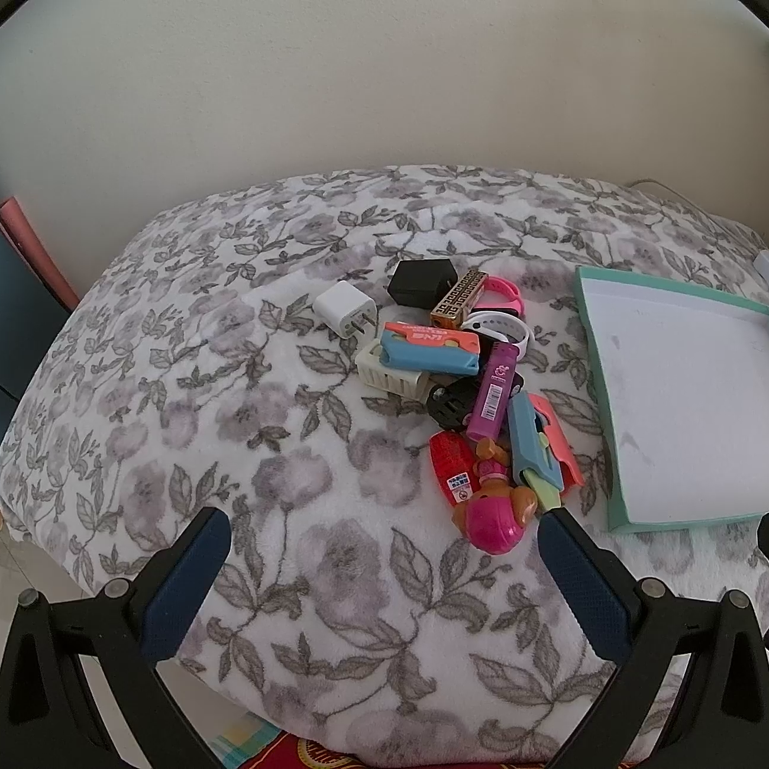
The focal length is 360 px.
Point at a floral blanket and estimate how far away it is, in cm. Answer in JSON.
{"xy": [266, 414], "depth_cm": 28.9}
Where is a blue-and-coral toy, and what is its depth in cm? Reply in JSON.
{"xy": [541, 453], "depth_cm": 19.4}
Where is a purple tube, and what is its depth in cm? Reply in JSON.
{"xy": [495, 394], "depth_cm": 22.4}
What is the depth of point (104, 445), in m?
0.311
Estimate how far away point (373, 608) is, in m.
0.202
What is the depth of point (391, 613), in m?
0.199
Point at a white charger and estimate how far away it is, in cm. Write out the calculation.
Location: (344, 308)
Opposite edges: (333, 332), (363, 292)
Apparent size = √((363 − 333)² + (332 − 292)²) = 50 px
Actual size ≈ 4.4 cm
Distance = focal length × actual size ÷ apparent size = 360 × 4.4 ÷ 50 = 31.7 cm
